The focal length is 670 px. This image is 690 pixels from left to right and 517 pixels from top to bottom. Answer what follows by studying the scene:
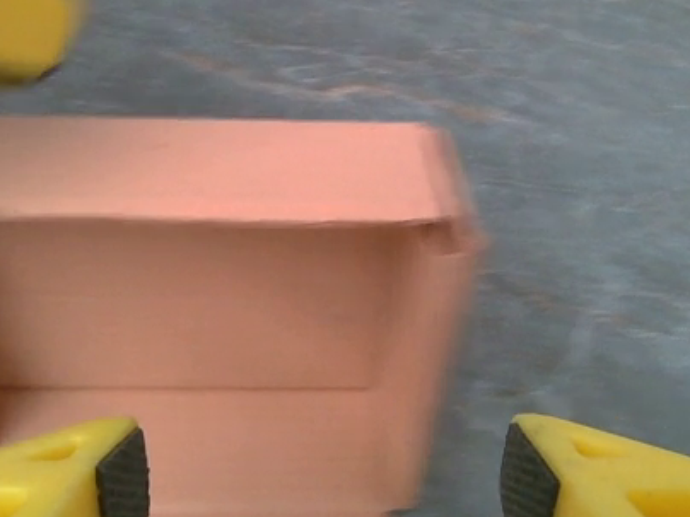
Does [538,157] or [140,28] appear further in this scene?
[140,28]

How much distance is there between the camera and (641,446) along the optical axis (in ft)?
0.273

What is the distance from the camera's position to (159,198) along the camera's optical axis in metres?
0.127

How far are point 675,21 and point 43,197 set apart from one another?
38.6cm

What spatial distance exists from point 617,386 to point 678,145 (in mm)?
143

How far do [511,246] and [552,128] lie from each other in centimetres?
8.2

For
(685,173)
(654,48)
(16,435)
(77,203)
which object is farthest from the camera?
(654,48)

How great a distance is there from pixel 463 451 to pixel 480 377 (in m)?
0.027

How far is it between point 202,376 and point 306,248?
0.209 feet

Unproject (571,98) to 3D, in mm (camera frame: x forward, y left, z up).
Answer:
(331, -113, 80)

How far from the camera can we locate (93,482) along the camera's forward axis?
7.6cm

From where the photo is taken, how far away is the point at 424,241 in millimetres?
139

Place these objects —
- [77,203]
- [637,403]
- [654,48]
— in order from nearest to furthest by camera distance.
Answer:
[77,203] → [637,403] → [654,48]

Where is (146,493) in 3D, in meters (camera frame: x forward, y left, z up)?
(0.097, 0.028, -0.033)

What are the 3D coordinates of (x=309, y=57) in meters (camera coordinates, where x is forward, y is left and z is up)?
(0.341, 0.018, 0.106)

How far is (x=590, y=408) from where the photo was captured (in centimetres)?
22.2

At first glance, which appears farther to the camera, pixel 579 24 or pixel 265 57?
pixel 579 24

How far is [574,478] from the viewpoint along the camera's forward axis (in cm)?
7.4

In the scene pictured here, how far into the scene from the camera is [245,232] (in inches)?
6.68

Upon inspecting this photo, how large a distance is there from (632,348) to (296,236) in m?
0.135

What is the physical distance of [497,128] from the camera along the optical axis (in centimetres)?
31.2

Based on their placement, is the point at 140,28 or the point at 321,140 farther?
the point at 140,28

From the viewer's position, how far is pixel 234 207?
12.6 cm
